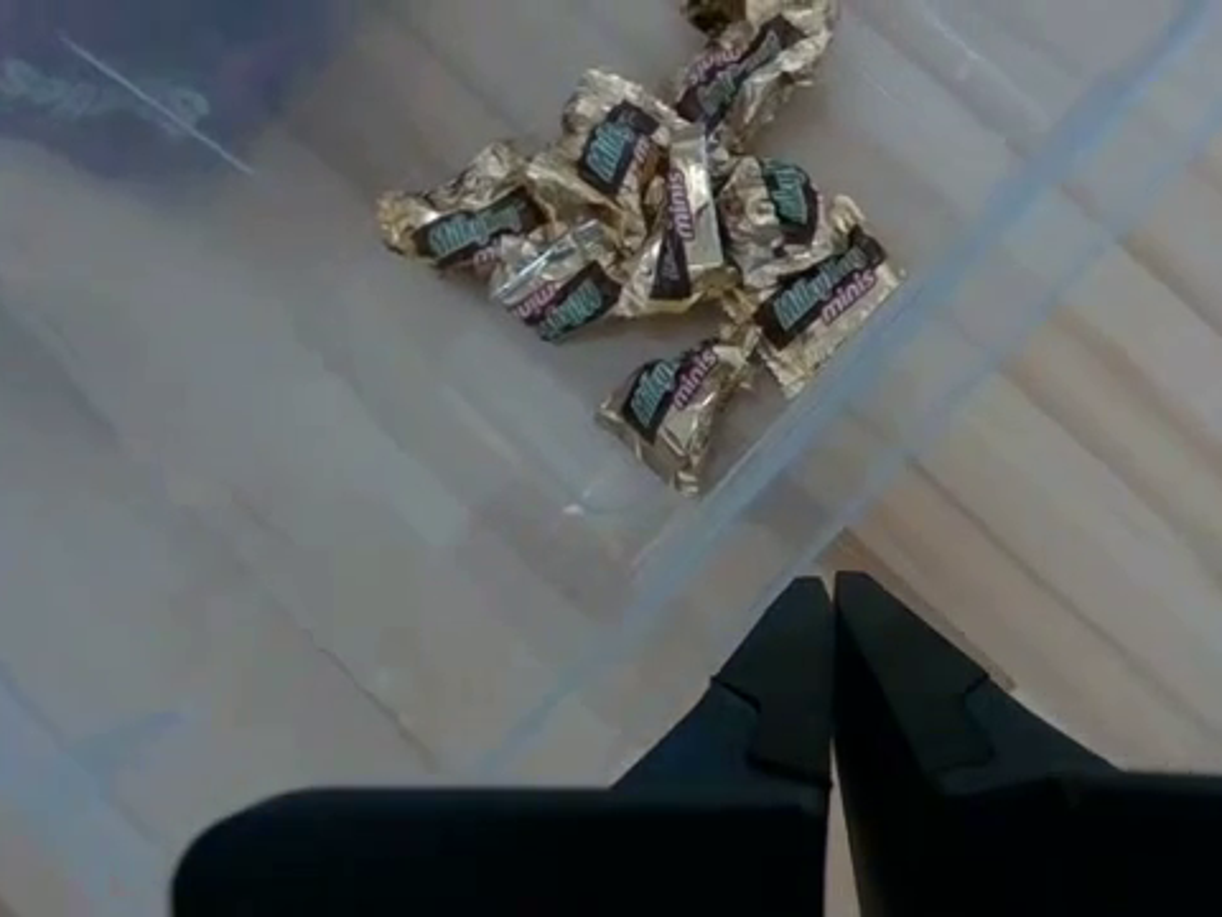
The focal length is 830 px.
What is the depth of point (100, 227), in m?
0.267
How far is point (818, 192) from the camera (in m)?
0.246
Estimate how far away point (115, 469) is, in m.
0.264
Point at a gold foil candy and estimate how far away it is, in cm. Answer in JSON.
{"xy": [446, 225], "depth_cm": 25.5}
